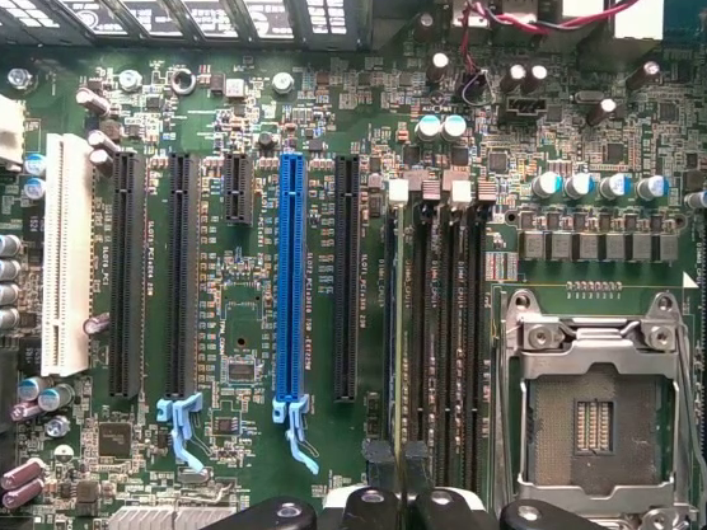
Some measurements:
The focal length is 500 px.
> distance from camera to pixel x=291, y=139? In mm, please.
Approx. 193 mm.
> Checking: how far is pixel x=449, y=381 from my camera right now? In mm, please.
Approx. 189 mm.
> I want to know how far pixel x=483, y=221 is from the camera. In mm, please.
Approx. 185 mm.
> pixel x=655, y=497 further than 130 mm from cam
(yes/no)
Yes.
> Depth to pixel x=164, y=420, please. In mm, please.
Approx. 177 mm.
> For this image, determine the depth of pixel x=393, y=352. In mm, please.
Approx. 186 mm.
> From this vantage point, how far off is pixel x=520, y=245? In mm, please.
Approx. 190 mm.
